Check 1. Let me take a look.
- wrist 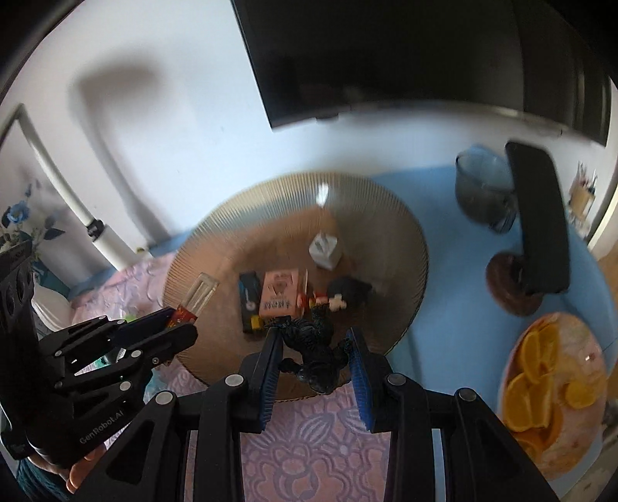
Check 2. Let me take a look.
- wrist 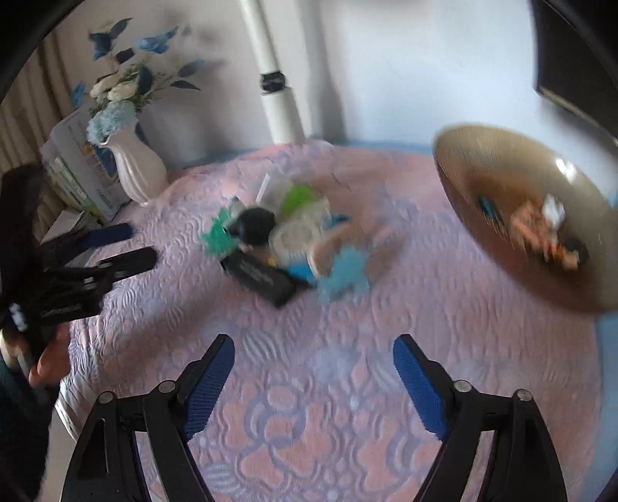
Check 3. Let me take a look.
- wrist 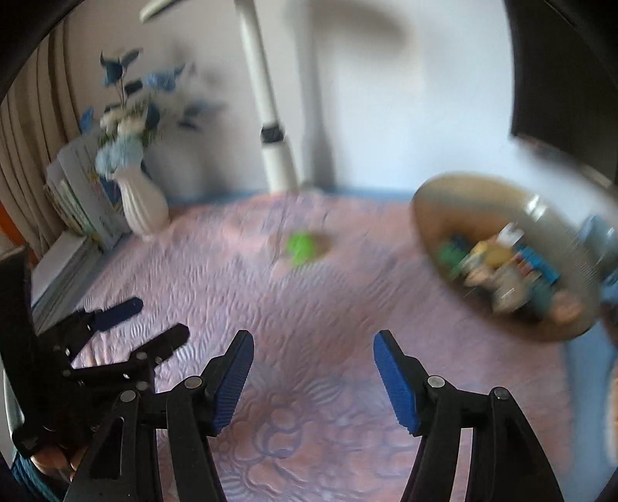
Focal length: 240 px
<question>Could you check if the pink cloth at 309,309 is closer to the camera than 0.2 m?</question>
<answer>No.</answer>
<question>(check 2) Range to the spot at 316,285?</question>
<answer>Around 0.193 m.</answer>
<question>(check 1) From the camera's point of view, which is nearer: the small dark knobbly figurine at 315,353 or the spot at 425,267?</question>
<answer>The small dark knobbly figurine at 315,353 is nearer.</answer>
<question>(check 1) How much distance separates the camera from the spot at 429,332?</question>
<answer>Somewhere near 0.219 m.</answer>
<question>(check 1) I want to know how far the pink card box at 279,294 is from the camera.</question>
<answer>Looks like 0.249 m.</answer>
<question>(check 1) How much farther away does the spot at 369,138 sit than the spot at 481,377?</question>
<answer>Just about 0.159 m.</answer>
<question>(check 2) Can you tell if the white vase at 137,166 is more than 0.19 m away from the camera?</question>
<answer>Yes.</answer>
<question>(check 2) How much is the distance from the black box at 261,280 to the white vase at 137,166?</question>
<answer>I'd say 0.347 m.</answer>
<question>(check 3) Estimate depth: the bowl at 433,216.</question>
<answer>0.274 m.</answer>
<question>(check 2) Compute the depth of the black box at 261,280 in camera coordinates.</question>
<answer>The black box at 261,280 sits about 0.194 m away.</answer>
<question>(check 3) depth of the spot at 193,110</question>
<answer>Roughly 0.326 m.</answer>
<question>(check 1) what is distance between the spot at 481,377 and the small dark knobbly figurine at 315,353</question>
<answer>It comes to 0.191 m.</answer>
